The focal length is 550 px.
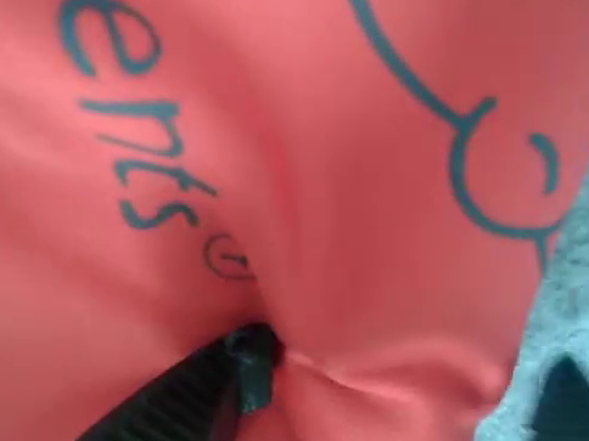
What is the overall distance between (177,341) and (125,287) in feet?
0.057

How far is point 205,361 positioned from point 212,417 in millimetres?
15

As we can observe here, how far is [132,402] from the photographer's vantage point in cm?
9.6

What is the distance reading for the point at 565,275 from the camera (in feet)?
0.352

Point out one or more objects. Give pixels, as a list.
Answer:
- red shirt (263, 140)

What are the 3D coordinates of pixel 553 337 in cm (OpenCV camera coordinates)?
(5.5, 2.5, 11.5)

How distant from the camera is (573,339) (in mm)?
117

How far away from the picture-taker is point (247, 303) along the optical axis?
0.124 m

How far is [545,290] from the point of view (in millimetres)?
108

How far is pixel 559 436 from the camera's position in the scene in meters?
0.086

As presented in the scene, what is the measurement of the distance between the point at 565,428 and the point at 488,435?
0.045 metres

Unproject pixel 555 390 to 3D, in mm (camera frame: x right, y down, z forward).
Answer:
(46, 30, 95)

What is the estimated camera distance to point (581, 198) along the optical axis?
0.097 meters

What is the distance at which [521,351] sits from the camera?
0.372 feet
